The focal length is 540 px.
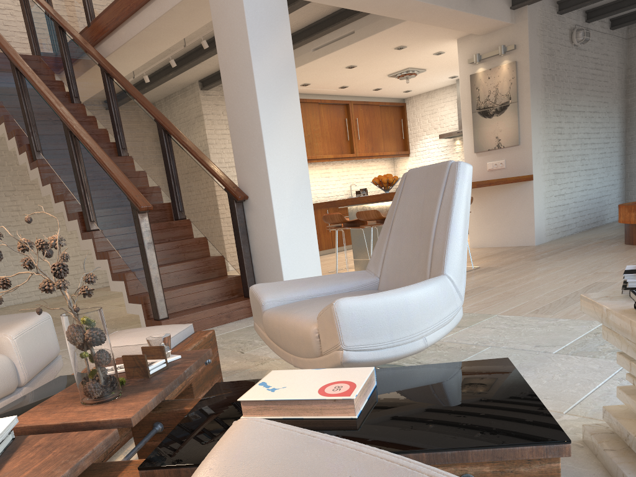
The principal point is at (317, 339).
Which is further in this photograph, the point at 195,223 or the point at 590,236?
the point at 590,236

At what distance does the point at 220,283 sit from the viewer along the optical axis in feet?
16.0

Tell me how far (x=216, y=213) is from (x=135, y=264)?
95 cm

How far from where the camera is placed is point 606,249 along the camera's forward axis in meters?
6.00

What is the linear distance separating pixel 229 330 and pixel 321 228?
5.80m

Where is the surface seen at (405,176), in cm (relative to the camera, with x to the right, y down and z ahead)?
(45, -84, 278)

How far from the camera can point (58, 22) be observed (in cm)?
627

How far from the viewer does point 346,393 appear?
4.55 feet

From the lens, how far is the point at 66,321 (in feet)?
5.08

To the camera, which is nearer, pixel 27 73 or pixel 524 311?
pixel 524 311

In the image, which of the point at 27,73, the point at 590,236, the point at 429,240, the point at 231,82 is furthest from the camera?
the point at 590,236

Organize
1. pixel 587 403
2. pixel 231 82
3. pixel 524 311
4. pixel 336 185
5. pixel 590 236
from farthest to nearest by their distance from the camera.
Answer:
1. pixel 336 185
2. pixel 590 236
3. pixel 231 82
4. pixel 524 311
5. pixel 587 403

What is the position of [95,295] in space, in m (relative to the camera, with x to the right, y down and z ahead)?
(-3.37, -0.66, 8.22)

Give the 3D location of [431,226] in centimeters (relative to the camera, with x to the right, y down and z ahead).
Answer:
(52, -52, 249)

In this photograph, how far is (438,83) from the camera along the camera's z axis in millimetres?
10152

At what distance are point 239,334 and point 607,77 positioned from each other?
7.63m

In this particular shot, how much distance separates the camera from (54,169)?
17.2ft

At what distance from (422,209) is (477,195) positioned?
5541mm

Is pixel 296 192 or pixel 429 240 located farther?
pixel 296 192

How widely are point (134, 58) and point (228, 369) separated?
16.6 ft

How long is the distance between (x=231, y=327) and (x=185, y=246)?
46.0 inches

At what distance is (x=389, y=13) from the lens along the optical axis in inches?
226

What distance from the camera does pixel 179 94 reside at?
901 centimetres
